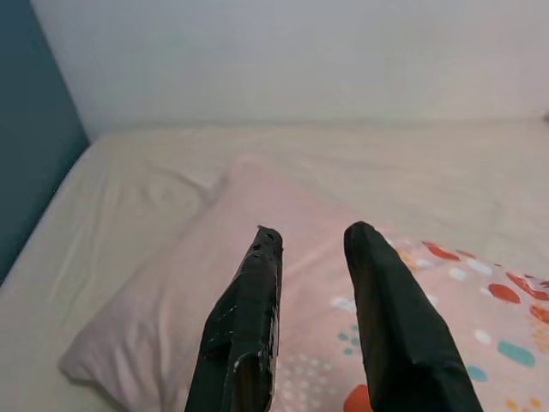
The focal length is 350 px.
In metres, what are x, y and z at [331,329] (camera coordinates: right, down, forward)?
(0.047, 0.111, 0.311)

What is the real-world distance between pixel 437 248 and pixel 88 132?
33.61 inches

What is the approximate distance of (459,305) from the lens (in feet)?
1.067

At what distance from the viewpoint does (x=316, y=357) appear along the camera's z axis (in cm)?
29.8

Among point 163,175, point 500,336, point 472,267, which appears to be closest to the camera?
point 500,336

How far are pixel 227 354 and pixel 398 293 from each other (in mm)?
35

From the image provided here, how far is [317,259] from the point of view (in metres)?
0.369

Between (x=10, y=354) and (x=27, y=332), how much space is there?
3.1 cm

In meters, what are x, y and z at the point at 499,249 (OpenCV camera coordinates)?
(0.388, 0.079, 0.610)

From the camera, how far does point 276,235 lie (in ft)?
0.367

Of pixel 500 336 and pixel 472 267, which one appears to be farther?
pixel 472 267

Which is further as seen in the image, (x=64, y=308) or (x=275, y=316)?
(x=64, y=308)

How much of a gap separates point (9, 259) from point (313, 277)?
557 mm

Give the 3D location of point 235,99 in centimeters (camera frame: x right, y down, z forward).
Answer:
(-10.7, -26.4, 87.5)

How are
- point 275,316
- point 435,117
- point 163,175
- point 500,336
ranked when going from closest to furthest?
point 275,316
point 500,336
point 163,175
point 435,117

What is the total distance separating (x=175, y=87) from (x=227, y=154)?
21.5 centimetres

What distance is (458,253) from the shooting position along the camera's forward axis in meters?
0.409

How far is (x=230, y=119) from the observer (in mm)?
906

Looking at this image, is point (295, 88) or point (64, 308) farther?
point (295, 88)

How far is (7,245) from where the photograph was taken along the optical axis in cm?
59.5

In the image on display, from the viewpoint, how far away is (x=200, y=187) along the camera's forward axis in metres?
0.736

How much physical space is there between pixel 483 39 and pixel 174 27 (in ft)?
2.360

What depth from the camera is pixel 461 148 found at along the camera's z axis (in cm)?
86.5
